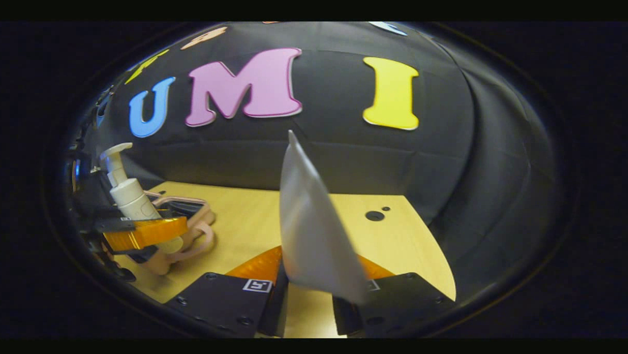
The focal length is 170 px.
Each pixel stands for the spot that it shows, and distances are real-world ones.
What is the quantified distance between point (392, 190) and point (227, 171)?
0.552 m

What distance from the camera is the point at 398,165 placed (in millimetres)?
451

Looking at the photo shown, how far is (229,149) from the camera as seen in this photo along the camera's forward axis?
0.443 meters

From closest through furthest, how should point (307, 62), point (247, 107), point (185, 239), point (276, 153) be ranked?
point (185, 239)
point (307, 62)
point (247, 107)
point (276, 153)

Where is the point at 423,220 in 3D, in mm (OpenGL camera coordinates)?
(459, -197, -558)

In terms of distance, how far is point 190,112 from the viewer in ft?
1.199

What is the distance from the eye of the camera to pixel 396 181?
1.578ft

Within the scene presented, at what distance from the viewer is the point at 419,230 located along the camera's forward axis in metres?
0.341

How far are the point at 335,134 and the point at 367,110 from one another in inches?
4.43

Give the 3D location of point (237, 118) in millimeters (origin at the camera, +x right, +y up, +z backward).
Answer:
(-205, 182, -389)

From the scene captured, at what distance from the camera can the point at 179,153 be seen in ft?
1.468

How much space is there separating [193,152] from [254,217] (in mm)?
339

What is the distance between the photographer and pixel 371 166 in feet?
1.506

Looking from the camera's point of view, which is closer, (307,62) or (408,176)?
(307,62)

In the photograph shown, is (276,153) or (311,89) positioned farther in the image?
(276,153)

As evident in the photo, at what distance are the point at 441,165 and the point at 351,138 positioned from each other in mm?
347

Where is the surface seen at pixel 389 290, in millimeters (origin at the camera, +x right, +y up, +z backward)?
(41, -66, -59)

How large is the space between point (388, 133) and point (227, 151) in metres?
0.471

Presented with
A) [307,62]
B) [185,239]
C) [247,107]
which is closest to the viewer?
[185,239]

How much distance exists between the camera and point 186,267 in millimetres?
205

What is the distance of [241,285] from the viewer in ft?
0.207

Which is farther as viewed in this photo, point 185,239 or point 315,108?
point 315,108

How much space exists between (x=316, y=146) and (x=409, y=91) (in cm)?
32.8
